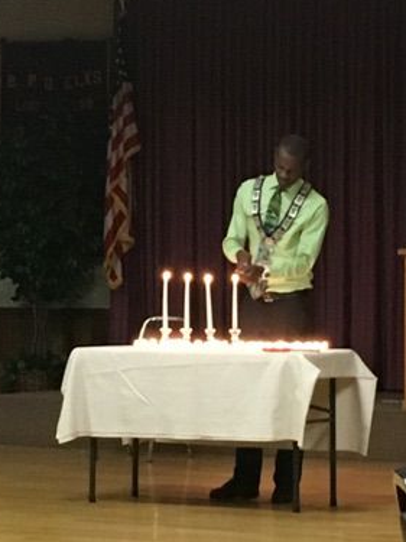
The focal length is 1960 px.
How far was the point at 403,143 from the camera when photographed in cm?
1332

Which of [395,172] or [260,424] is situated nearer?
[260,424]

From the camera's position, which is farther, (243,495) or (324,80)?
(324,80)

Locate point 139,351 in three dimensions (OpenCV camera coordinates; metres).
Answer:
(-0.30, 0.38, 9.22)

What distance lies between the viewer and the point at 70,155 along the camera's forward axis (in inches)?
562

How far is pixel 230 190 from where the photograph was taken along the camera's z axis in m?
13.9

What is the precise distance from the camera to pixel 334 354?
911 centimetres

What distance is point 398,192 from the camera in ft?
43.8

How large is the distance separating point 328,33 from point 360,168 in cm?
96

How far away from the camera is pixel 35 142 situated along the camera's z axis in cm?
1426

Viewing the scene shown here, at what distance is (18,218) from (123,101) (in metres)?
1.16

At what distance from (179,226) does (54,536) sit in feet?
18.4

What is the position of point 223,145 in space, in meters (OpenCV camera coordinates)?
(0.14, -0.89, 13.87)

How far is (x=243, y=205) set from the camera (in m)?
9.93

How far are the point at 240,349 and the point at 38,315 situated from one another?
18.1 ft

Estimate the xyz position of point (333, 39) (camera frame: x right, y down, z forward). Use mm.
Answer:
(900, -1599, 13492)

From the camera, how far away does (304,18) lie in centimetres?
1356

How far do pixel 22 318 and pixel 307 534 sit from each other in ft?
21.3

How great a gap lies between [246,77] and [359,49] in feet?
2.79

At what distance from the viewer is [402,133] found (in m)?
13.3
